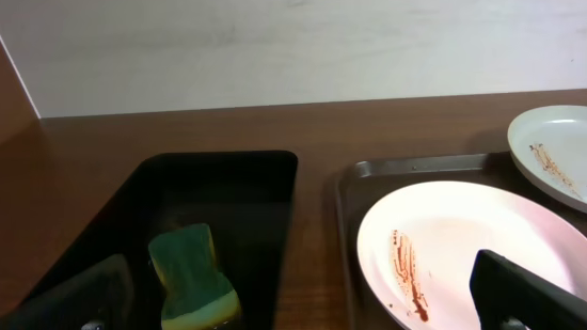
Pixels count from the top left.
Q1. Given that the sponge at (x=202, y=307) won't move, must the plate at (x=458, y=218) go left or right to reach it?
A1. Left.

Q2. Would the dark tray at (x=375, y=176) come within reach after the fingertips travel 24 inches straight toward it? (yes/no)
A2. Yes.

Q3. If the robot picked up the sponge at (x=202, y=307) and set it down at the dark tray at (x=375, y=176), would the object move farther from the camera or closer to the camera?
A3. Farther.

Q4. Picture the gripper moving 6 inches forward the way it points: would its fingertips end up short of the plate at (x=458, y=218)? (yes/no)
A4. Yes.

